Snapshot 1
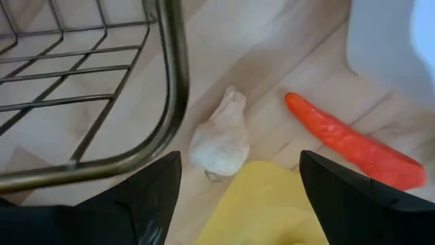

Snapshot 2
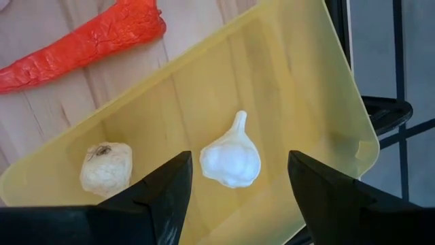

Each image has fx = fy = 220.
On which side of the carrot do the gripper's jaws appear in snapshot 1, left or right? left
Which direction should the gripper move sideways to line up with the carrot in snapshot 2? left
